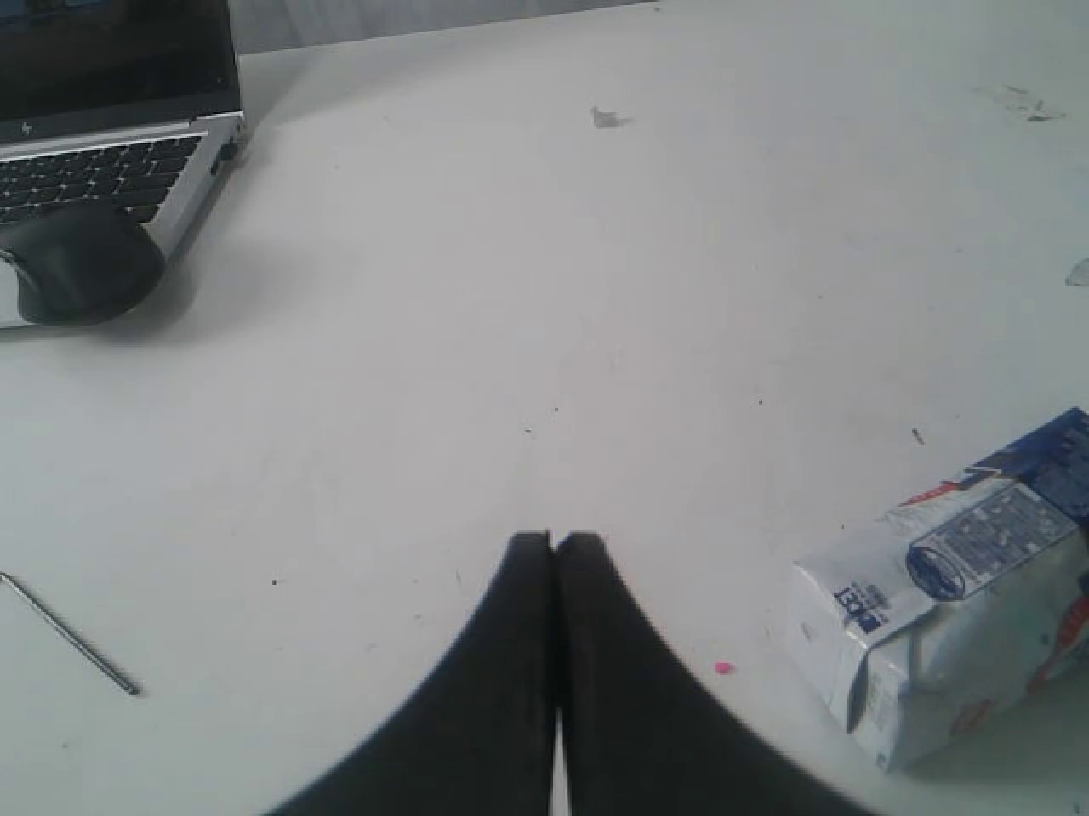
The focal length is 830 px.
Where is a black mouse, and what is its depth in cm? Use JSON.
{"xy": [85, 262], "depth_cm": 39.6}
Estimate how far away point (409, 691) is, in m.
0.249
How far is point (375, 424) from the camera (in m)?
0.341
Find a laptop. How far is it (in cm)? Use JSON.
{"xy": [119, 89], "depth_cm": 55.7}
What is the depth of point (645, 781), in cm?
6.2
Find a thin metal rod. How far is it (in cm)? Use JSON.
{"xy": [46, 616], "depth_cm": 29.1}
